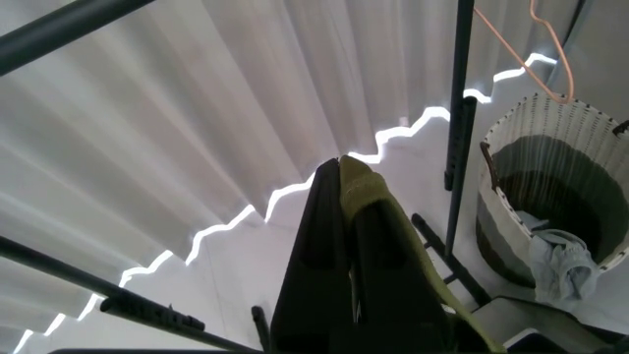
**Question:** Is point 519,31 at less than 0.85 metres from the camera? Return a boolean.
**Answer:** false

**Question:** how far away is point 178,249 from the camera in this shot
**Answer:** ~1.40 metres

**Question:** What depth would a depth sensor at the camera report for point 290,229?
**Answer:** ~1.37 metres

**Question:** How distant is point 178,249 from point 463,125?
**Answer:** ~1.25 metres

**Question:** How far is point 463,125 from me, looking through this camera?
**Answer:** ~0.60 metres

